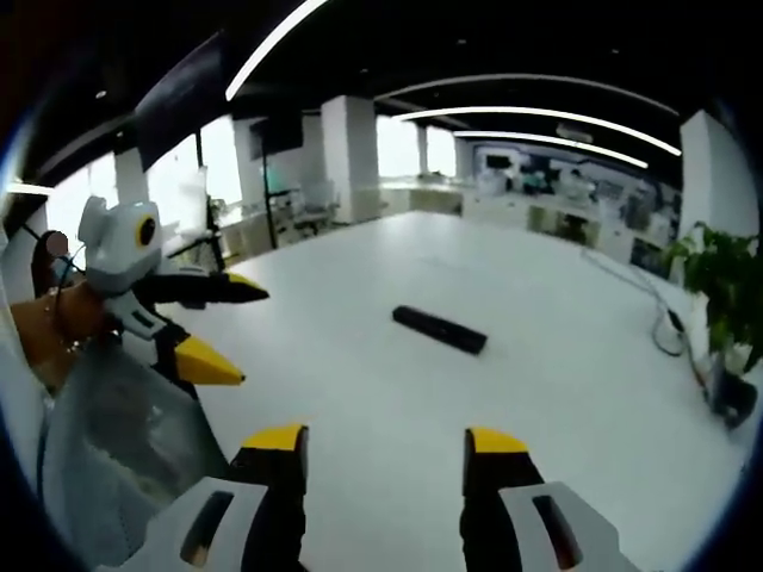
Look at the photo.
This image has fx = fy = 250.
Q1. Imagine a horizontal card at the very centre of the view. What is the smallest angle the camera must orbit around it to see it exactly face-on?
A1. 64°

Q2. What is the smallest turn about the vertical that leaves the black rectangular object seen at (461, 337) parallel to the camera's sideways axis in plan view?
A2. 39°

